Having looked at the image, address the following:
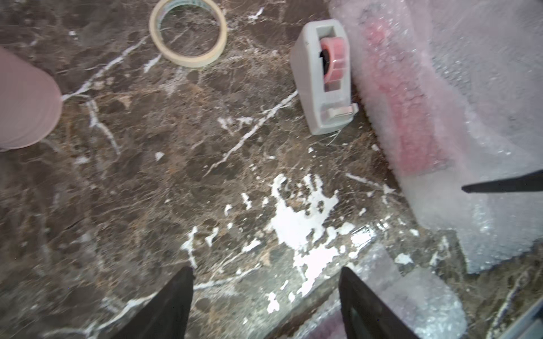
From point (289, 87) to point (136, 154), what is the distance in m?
0.207

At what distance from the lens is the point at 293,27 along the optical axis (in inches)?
10.64

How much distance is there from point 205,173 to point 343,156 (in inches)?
7.21

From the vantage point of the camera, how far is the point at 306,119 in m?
0.253

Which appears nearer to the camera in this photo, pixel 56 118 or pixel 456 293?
pixel 56 118

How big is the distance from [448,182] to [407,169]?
0.128 feet

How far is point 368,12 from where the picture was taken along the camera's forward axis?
23.2 centimetres

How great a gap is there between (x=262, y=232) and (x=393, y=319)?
17.8 centimetres

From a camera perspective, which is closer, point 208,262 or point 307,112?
point 208,262

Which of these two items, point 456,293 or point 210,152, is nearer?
point 210,152

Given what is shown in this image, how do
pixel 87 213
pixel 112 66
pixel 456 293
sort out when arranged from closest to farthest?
pixel 87 213 < pixel 112 66 < pixel 456 293

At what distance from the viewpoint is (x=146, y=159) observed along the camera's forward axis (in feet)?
0.739

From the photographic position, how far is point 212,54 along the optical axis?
240 mm

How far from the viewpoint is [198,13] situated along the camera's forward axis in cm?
25.3

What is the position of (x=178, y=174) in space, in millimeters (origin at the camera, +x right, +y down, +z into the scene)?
(-105, 5, 228)

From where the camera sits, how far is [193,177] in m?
0.230

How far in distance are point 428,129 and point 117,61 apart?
0.373 metres

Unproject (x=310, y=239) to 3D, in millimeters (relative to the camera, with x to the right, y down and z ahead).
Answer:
(57, 83, 242)

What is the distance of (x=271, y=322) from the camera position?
0.738 feet

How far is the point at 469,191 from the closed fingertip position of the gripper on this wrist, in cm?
14.7

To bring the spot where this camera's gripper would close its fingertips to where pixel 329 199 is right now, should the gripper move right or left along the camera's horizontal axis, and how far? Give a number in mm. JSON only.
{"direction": "right", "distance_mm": 85}

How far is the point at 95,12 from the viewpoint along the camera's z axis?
0.235 m

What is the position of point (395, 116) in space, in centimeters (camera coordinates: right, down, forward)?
(15.6, -5.9, 22.8)

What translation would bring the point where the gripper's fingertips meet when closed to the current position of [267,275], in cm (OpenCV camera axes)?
(0.3, 7.0, 13.5)

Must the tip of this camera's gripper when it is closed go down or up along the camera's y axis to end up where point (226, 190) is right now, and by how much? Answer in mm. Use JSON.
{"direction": "up", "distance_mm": 26}

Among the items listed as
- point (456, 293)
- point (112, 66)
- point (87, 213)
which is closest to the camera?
point (87, 213)

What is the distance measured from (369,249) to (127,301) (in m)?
0.293
